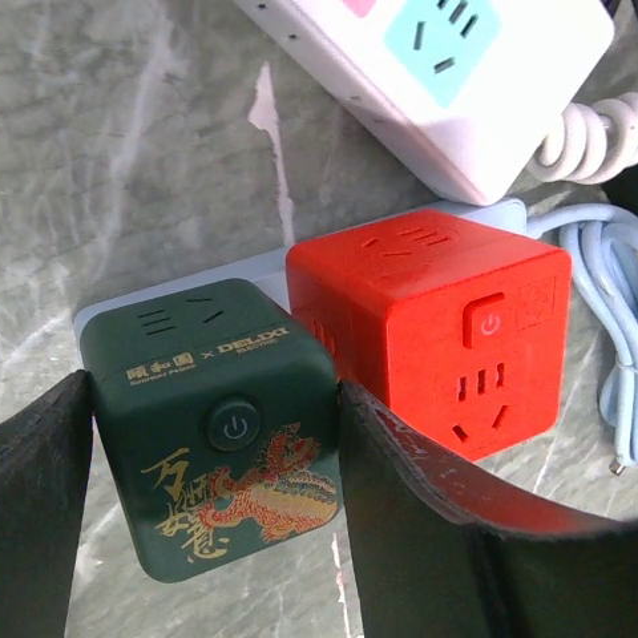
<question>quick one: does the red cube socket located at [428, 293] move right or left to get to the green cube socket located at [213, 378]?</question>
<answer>left</answer>
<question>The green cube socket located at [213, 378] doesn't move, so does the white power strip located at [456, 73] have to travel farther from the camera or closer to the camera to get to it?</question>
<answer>closer</answer>
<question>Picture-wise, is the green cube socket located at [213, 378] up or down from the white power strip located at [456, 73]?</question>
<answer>down</answer>
